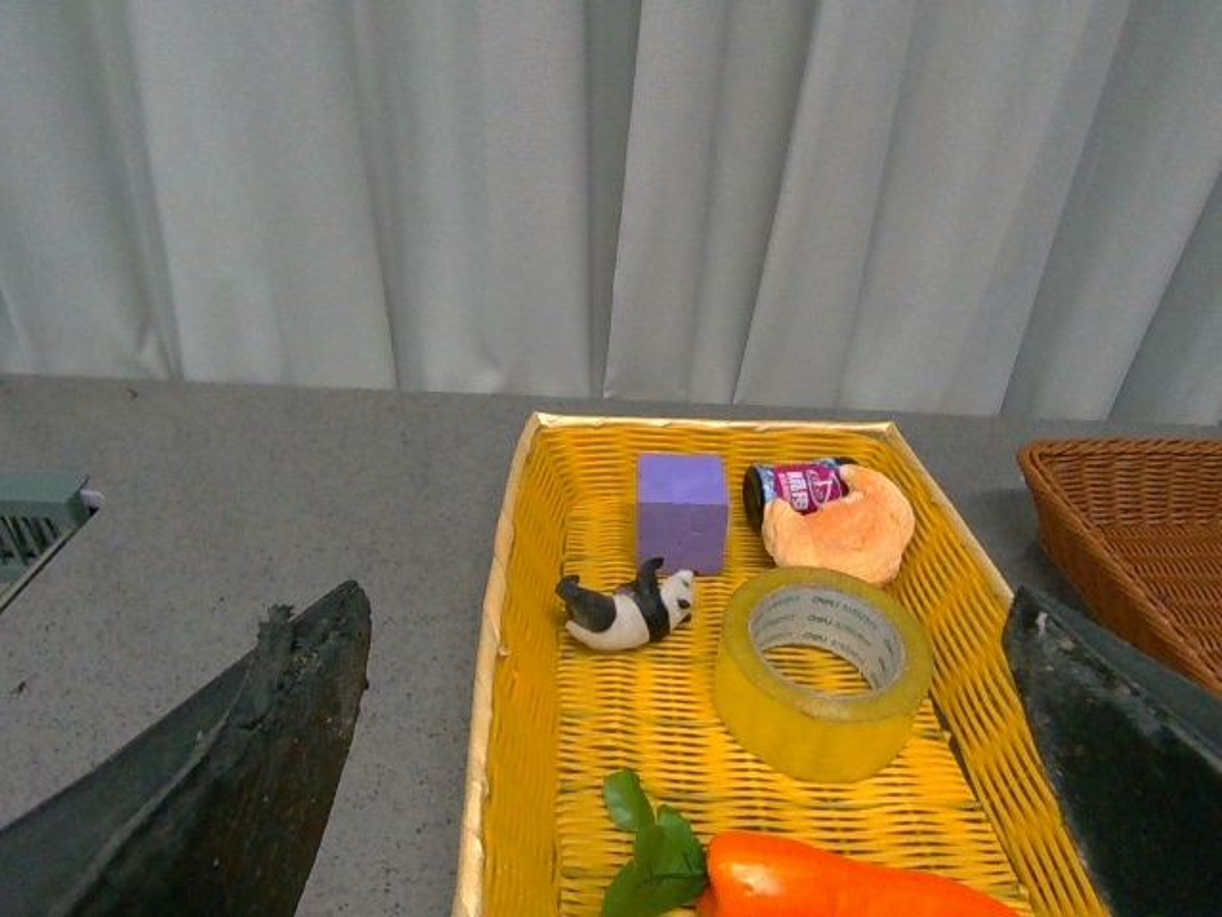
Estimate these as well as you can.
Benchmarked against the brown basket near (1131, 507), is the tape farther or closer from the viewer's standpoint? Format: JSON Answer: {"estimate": "closer"}
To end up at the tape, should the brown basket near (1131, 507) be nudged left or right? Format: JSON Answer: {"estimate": "left"}
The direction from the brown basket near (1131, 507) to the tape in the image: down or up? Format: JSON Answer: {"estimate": "down"}
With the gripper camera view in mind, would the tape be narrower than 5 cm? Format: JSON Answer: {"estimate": false}
